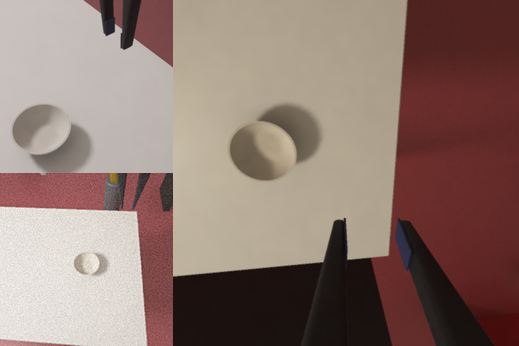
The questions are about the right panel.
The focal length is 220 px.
The bowl seen at (261, 151) is on the left or the right of the end effector?
[1] right [2] left
[2] left
I'd like the distance from the camera to the bowl seen at (261, 151).
[1] 213mm [2] 333mm [3] 136mm [4] 522mm
[2] 333mm
